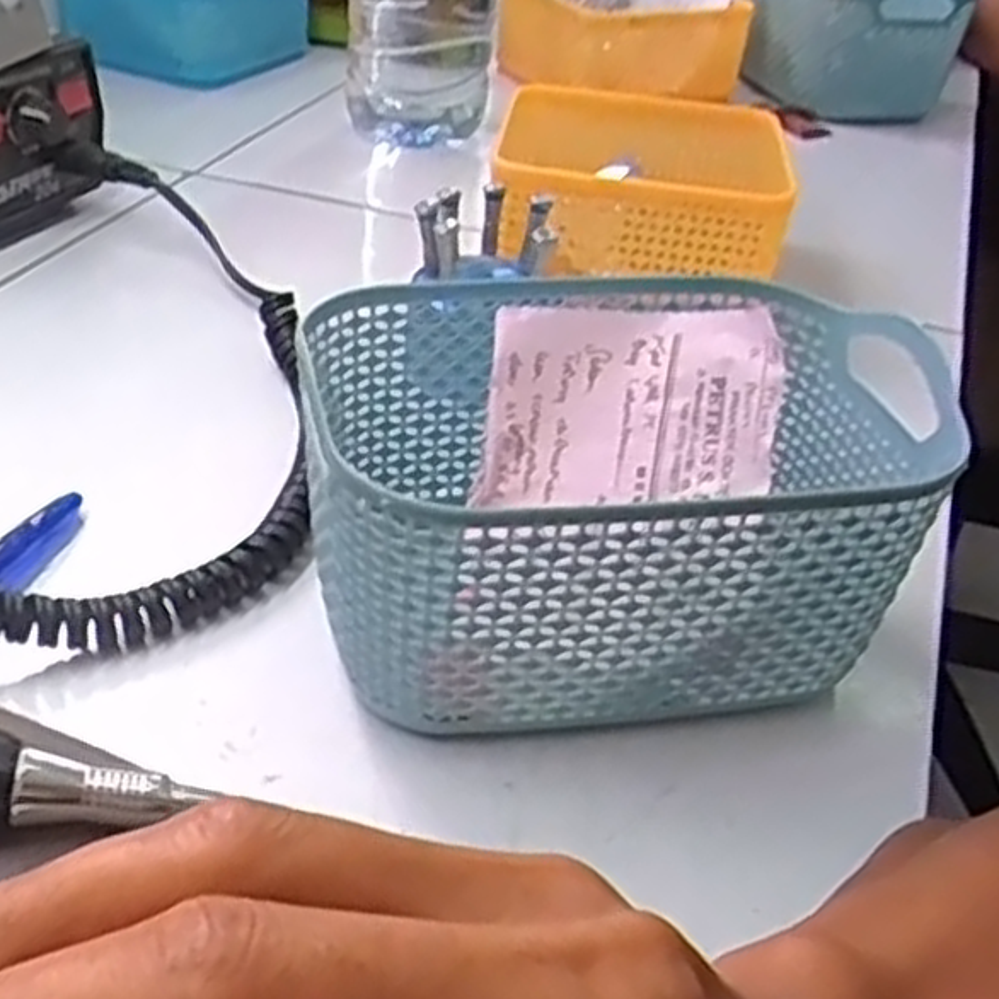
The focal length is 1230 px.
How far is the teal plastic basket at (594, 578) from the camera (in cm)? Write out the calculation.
Edges: (305, 454), (969, 454)
Physical span: about 19.0 cm
Span in pixels = 969 - 305 = 664 px
Depth = focal length * physical span / span in pixels = 1230 * 19.0 / 664 = 35.2 cm
